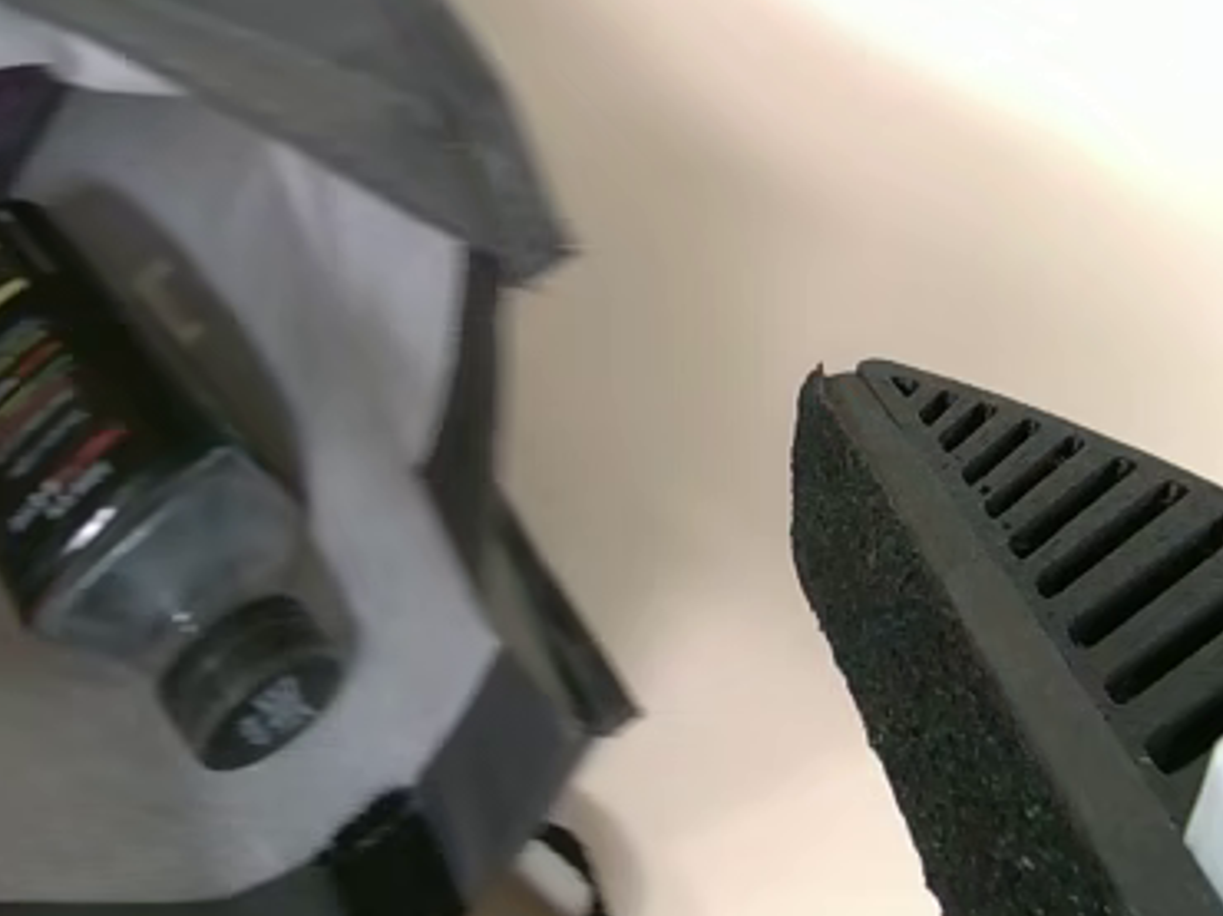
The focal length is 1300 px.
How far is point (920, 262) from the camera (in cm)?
37.5
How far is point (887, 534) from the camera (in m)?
0.093
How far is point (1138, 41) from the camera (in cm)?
38.1
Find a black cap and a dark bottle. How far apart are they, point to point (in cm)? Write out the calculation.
Black cap: pixel (256, 679), depth ~ 28.0 cm
Dark bottle: pixel (147, 547), depth ~ 28.4 cm
Difference in the image plane ~ 3.7 cm
Depth difference = 28.4 - 28.0 = 0.4 cm
Distance = sqrt(difference in the image plane**2 + depth difference**2) = sqrt(3.7**2 + 0.4**2) = 3.7 cm
